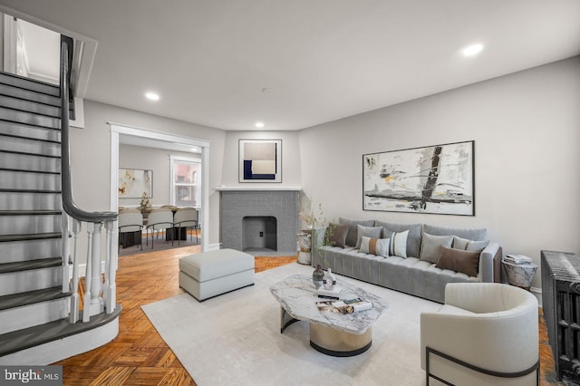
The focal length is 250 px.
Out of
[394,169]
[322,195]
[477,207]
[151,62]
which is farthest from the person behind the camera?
[322,195]

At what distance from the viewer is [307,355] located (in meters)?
2.00

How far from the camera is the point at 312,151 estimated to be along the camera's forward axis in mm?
5457

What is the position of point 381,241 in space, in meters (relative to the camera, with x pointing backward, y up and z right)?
(-3.66, -0.71, 1.35)

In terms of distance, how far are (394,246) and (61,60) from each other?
5.00m

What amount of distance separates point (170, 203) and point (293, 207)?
510 cm

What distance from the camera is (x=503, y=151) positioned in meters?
3.09

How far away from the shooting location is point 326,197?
517 centimetres

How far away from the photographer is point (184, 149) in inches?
333

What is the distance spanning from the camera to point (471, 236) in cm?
314

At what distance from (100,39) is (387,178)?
4.05 meters

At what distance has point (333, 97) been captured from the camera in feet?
12.4

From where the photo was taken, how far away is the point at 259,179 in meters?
5.62

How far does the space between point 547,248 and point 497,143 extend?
4.33 feet

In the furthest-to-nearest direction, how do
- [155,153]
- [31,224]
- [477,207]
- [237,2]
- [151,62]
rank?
[155,153]
[477,207]
[151,62]
[31,224]
[237,2]

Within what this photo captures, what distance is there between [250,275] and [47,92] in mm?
3603

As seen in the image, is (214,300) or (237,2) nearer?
(237,2)

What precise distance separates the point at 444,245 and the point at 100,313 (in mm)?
3792

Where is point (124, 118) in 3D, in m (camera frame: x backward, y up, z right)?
(-4.21, 1.26, -2.79)

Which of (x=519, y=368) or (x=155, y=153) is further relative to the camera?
(x=155, y=153)

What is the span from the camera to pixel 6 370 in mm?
1635

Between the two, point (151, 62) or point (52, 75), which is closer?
point (151, 62)

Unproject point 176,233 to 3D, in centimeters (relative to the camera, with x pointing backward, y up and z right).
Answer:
(-696, -112, -317)
